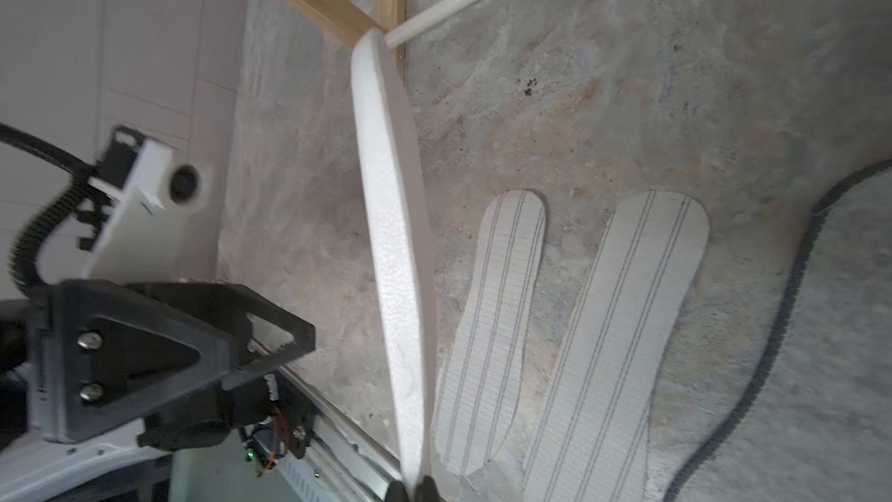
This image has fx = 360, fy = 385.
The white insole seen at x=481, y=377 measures 2.3 in across.
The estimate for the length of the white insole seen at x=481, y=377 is 8.7 in.
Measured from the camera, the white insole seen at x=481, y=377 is 11.8 in away.
